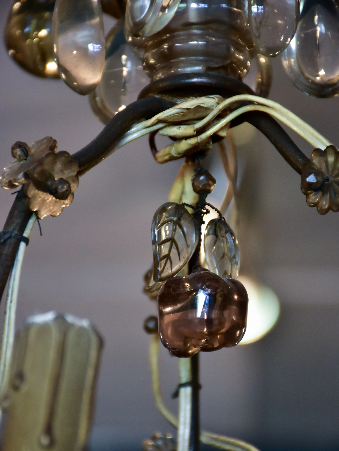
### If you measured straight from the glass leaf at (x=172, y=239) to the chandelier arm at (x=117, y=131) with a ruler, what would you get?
approx. 0.04 m

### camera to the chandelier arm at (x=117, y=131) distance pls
approx. 0.30 m

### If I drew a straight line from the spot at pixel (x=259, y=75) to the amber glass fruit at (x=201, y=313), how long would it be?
approx. 0.14 m

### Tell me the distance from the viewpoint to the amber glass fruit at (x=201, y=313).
approx. 0.28 m

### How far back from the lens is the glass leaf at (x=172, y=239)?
approx. 0.30 m

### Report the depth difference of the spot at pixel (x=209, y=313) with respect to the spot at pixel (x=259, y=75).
approx. -0.09 m

